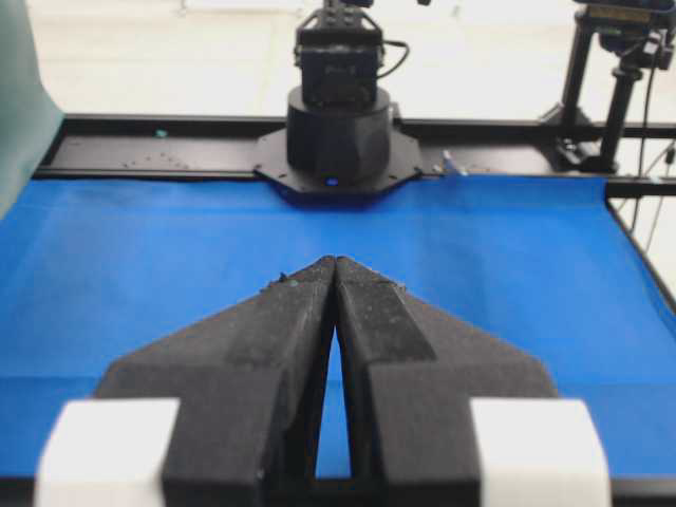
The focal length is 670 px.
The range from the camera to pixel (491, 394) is 9 cm.
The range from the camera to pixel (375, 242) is 70 cm.
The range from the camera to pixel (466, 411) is 9 cm.
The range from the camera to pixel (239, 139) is 91 cm.
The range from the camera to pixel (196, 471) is 8 cm.
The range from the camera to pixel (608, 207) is 76 cm.
